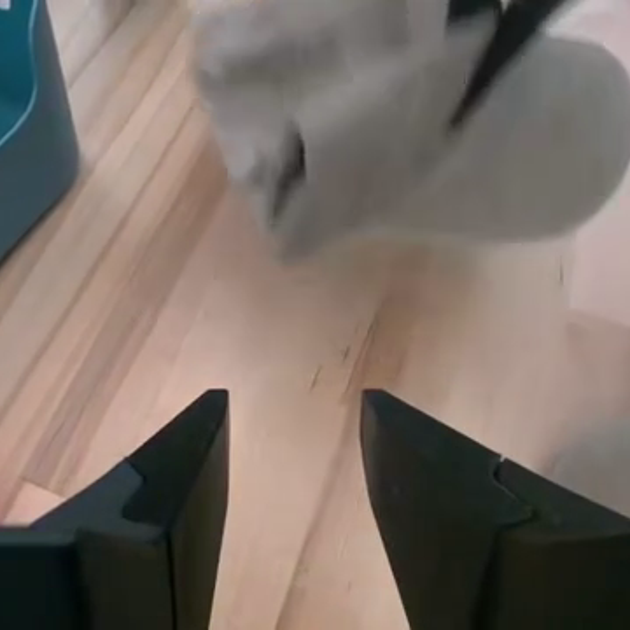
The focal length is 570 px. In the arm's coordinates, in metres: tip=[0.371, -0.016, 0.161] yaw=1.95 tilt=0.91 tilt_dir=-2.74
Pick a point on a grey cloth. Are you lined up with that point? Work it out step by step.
Grey cloth: pixel (461, 184)
Spot straight below the gripper: (284, 563)
Offset right in the picture ≈ 0.069 m
Offset up in the picture ≈ 0.114 m
Picture right, in the arm's axes = (cos(yaw), sin(yaw)) = (cos(1.95), sin(1.95)) = (-0.370, 0.929)
Picture up, in the arm's axes = (-sin(yaw), cos(yaw)) = (-0.929, -0.370)
Move = offset right * picture right + offset up * picture up = 0.069 * (-0.370, 0.929) + 0.114 * (-0.929, -0.370) = (-0.131, 0.022) m
Target = tip + move = (0.371, -0.016) + (-0.131, 0.022) = (0.240, 0.006) m
Length of the move = sqrt((-0.131)^2 + 0.022^2) = 0.133 m
Lined up (within 0.02 m)? 0.133 >= 0.02, so no
